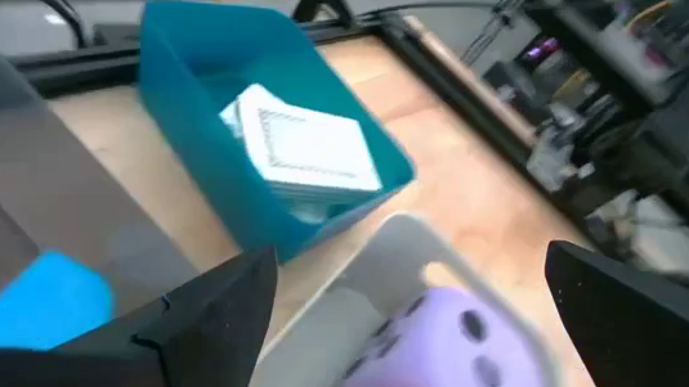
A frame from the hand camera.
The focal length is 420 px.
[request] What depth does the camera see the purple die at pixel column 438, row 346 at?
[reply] about 195 mm
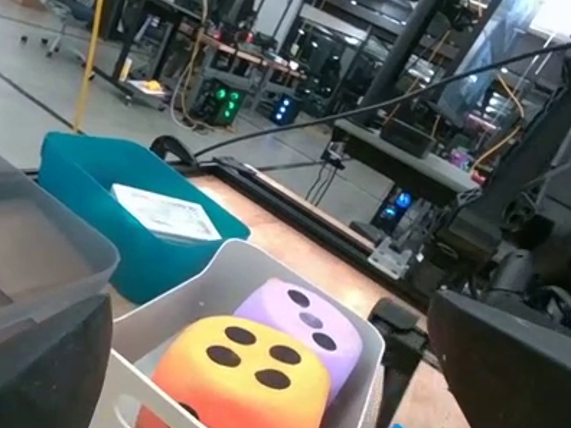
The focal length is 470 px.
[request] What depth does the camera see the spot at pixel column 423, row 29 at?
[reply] about 1120 mm
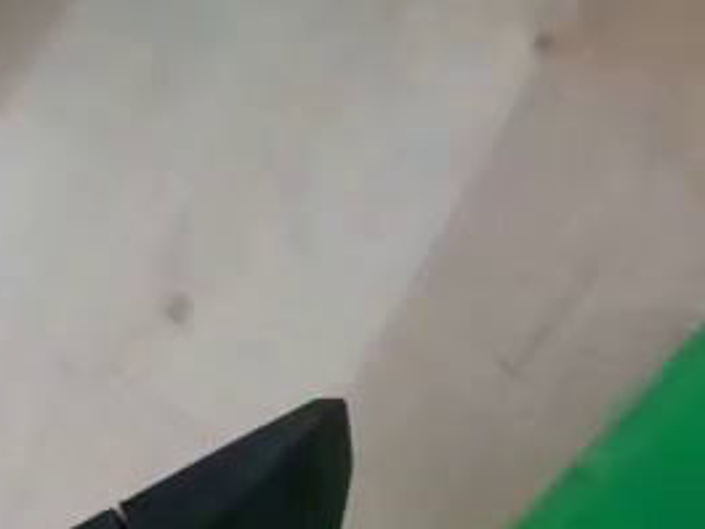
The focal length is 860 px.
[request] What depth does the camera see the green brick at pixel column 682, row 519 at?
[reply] about 116 mm
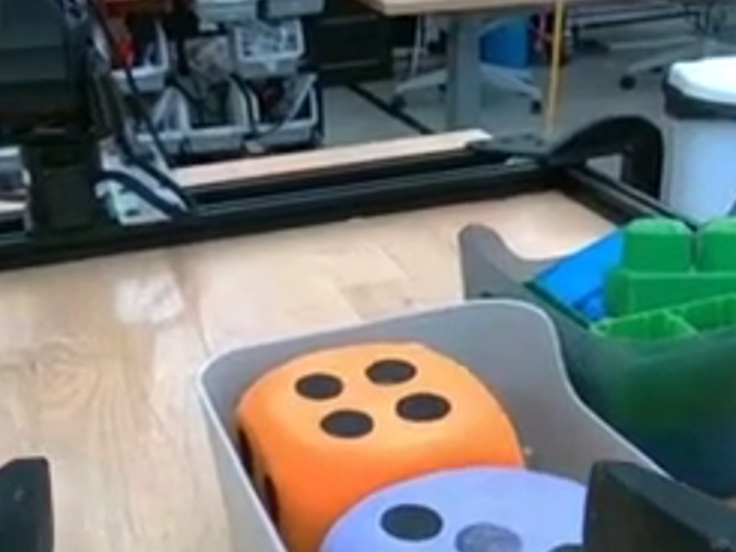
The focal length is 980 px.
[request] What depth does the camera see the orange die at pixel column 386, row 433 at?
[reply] about 300 mm
